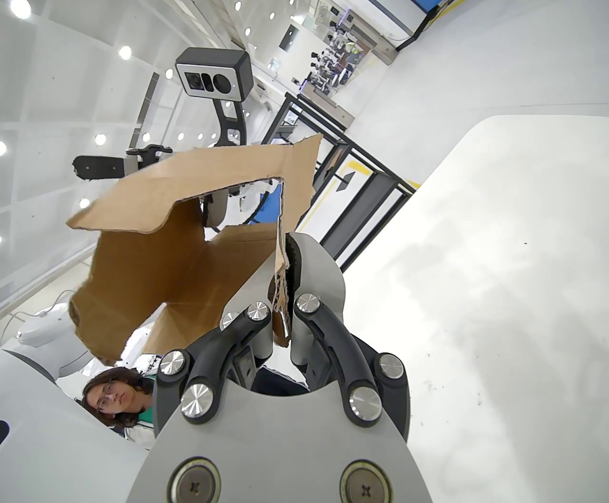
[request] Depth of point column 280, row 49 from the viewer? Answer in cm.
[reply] It's roughly 491.6 centimeters from the lens.
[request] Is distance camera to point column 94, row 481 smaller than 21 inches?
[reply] yes
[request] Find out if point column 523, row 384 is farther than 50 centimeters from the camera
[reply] no
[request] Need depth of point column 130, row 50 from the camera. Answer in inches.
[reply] 128.5 inches.
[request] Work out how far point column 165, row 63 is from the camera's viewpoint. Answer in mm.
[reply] About 3916 millimeters.
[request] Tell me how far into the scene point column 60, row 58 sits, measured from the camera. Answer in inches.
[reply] About 100.1 inches from the camera.
